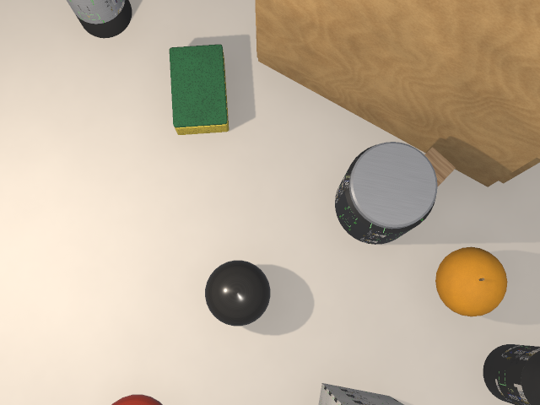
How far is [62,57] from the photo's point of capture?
0.81m

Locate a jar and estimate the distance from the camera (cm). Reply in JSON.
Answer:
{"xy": [386, 192], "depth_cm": 66.5}

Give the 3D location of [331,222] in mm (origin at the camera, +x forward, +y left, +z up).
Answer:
(785, -66, -21)

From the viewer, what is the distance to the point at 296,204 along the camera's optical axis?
2.584ft

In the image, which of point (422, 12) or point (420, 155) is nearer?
point (422, 12)

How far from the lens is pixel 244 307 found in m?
0.71

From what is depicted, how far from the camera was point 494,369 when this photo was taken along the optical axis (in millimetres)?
725

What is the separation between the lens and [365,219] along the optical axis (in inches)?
26.66

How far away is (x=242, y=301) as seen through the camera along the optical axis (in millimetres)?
706

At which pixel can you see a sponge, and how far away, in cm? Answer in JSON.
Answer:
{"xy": [198, 89], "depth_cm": 76.9}

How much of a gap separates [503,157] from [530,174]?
0.403ft

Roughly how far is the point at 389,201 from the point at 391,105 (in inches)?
4.43

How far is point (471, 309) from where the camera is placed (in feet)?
2.36

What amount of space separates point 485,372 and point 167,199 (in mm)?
381

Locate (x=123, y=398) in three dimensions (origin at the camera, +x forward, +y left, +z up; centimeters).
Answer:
(71.3, 14.4, -19.3)

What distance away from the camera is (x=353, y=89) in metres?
0.74

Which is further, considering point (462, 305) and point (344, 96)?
point (344, 96)

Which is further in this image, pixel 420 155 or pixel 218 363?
pixel 218 363

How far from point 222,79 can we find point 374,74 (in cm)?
17.7
